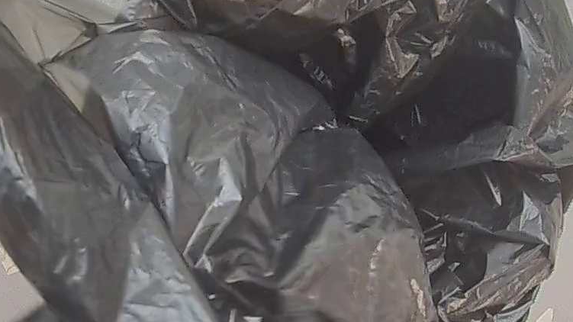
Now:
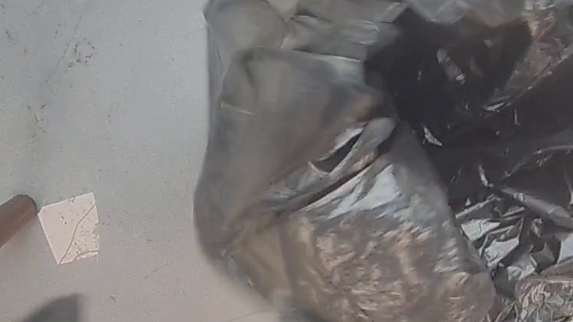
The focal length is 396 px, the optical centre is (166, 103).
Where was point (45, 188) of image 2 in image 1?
out of view
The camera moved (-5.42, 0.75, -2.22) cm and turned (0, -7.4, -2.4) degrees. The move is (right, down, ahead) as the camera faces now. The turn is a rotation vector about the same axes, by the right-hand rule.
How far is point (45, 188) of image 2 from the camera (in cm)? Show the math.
In image 1: out of view, so can't triangulate
Depth by eye ≈ 36.7 cm
